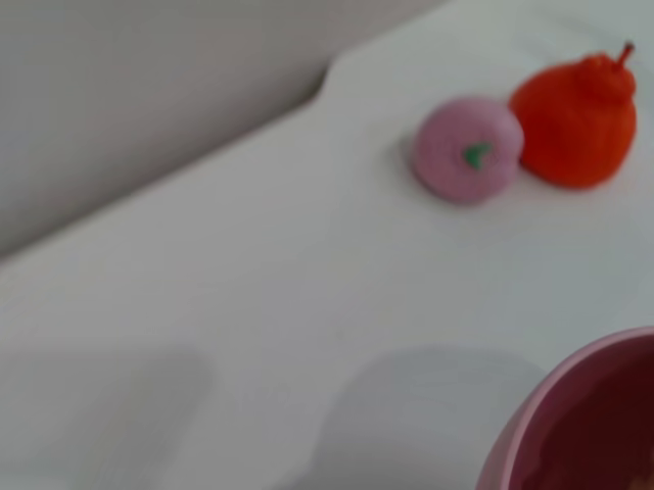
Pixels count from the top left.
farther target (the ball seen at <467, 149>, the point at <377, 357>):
the ball seen at <467, 149>
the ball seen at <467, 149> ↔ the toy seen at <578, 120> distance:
0.078 m
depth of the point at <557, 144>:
0.391 m
